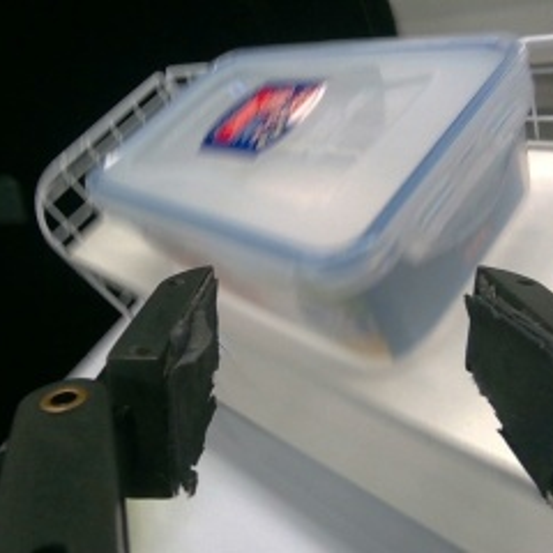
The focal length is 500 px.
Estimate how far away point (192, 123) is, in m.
0.25
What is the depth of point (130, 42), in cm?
112.8
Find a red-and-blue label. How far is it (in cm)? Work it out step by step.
Pixel: (263, 118)
Opposite edges: (225, 148), (309, 80)
Span in pixels = sqrt((309 - 225)^2 + (148 - 80)^2) = 108 px
Real span ≈ 4.9 cm
Depth = focal length * real span / span in pixels = 500 * 4.9 / 108 = 22.7 cm
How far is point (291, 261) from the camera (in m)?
0.16
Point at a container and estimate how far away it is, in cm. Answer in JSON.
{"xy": [321, 176], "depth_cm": 17.5}
